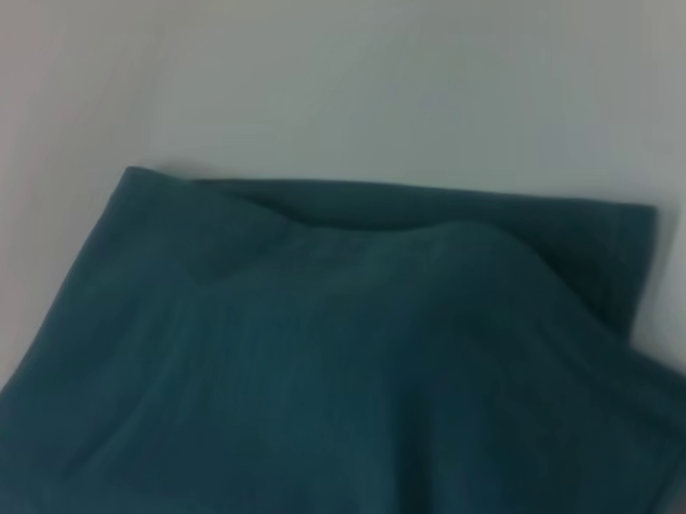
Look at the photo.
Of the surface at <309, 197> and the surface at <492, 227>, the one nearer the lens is the surface at <492, 227>.
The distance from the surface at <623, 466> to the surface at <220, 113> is 10 in.
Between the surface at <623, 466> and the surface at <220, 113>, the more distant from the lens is the surface at <220, 113>.
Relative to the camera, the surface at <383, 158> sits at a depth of 13 in.
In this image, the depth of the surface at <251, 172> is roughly 15 in.
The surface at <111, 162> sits 17 in from the camera.
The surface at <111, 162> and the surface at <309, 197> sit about 5 in from each other.
